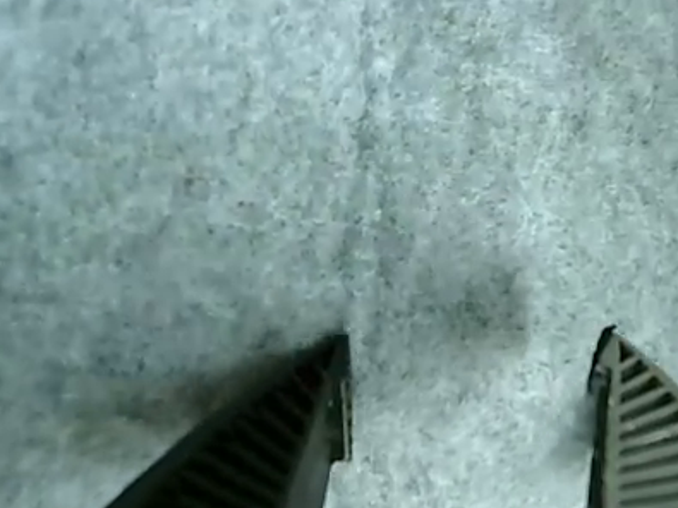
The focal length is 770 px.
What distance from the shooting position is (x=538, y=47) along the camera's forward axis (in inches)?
4.93

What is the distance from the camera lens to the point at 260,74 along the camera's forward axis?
0.11m

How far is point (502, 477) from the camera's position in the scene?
135mm

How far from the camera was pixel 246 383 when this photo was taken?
0.12m

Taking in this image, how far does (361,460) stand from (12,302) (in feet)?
0.19

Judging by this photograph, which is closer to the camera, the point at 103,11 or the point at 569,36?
the point at 103,11

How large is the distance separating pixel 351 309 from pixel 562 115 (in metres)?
0.05

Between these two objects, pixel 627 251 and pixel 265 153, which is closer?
pixel 265 153

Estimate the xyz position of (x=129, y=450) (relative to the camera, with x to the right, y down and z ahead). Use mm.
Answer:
(-29, 27, 110)

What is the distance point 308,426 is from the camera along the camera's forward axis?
106 millimetres

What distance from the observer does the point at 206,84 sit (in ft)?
0.35

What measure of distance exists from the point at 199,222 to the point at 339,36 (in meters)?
0.03

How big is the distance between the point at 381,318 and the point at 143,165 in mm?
43

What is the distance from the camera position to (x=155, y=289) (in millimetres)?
108

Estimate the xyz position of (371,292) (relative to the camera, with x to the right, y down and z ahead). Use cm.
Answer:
(0.5, 0.6, 12.0)

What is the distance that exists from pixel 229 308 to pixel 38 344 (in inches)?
0.98

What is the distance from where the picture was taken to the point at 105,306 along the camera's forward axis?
0.347 ft

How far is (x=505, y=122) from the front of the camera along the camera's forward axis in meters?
0.12

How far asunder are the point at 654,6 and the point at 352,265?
0.236 ft

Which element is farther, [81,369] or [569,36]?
[569,36]

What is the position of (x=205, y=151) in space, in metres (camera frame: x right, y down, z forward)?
(-0.018, -0.014, 0.108)
